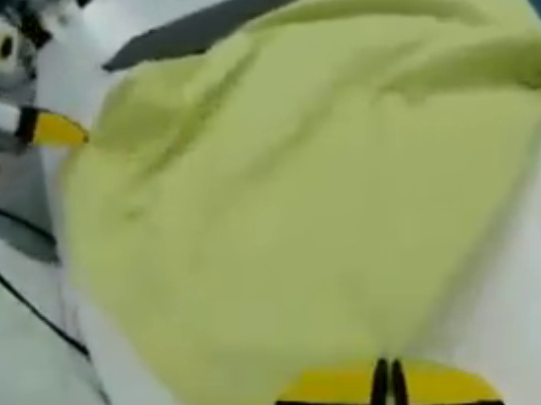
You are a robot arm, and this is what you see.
1. How far away does the spot at [170, 101] sit from the point where this was shot?
0.322 m
2. Figure out whether the spot at [52, 142] or the spot at [178, 315] is nearer the camera.
The spot at [178, 315]
3. How long would a straight line from the spot at [170, 101] to the spot at [341, 179] be?
0.178 m
4. Let me know the depth of the spot at [341, 179].
0.207 m
5. Could you figure out which of the spot at [490, 140] and the spot at [158, 372] is farther away?
The spot at [158, 372]
6. Can you measure the spot at [52, 142] to the spot at [178, 315]?
0.215 m
7. Estimate the distance from the camera to the spot at [351, 132].
0.224 m
